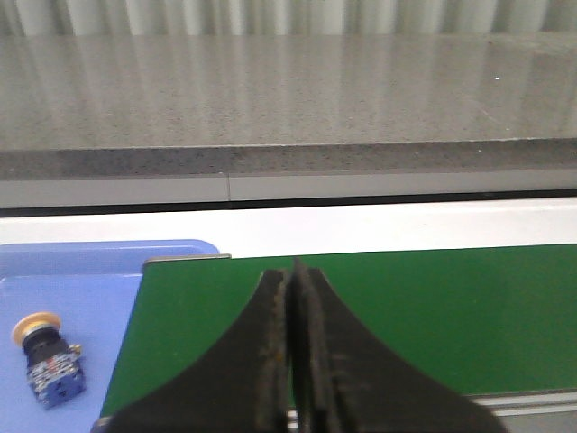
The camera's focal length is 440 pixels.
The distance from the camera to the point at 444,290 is 37.0 centimeters.
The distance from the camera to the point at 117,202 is 58.6 centimeters.
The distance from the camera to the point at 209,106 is 64.8 centimeters.
